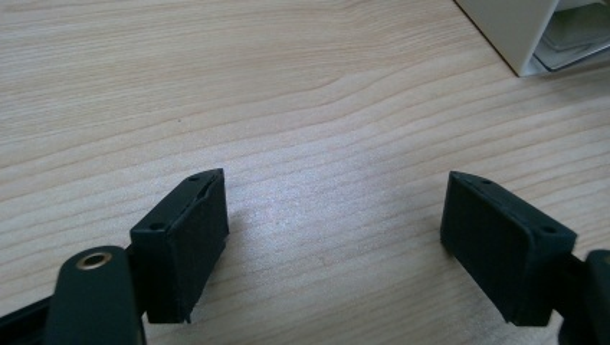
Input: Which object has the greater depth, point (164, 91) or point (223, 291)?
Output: point (164, 91)
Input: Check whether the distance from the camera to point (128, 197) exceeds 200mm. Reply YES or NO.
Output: NO
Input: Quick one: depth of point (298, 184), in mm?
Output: 114
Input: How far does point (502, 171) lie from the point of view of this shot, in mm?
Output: 118
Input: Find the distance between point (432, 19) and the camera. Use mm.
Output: 162
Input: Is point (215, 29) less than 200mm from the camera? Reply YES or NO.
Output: YES
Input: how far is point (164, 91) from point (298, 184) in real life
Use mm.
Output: 74
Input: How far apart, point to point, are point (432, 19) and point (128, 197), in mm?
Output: 165
